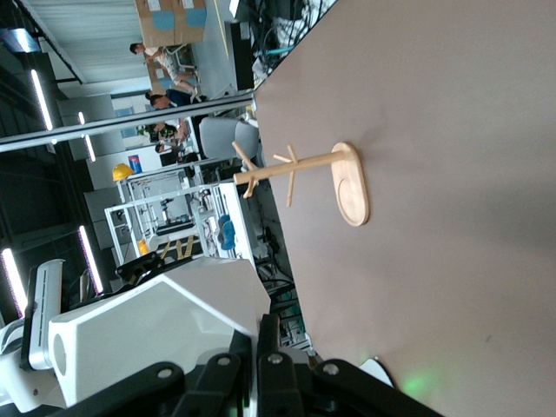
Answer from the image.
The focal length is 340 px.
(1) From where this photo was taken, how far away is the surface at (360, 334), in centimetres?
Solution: around 110 cm
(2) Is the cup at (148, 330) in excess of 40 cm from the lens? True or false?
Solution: false
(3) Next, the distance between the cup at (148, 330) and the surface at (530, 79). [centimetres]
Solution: around 50 cm
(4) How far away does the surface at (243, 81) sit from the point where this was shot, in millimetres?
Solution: around 1322 mm
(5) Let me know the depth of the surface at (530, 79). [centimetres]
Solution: around 41 cm
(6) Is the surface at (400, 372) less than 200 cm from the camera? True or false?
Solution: true
